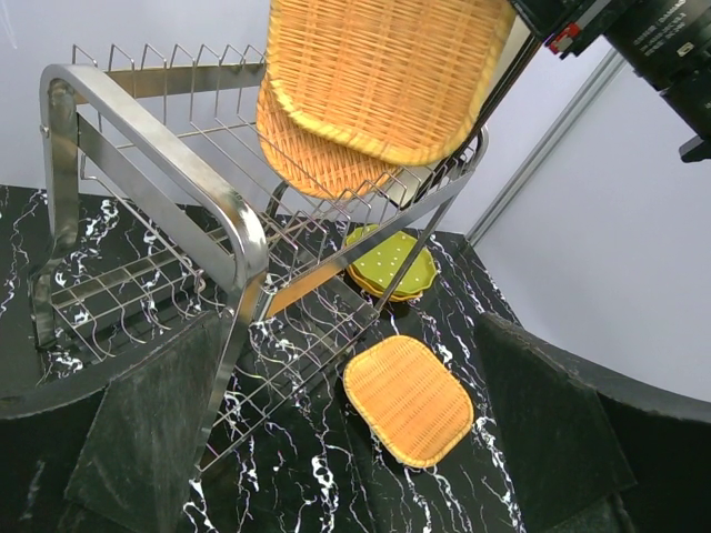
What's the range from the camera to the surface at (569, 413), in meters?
0.086
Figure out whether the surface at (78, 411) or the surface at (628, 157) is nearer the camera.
surface at (78, 411)
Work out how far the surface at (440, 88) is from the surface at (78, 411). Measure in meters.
0.377
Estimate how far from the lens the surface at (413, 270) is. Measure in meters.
0.907
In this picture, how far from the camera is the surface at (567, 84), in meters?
0.883
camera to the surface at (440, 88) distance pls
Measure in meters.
0.378
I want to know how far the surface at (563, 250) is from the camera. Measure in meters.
0.933
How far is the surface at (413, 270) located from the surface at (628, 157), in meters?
0.466
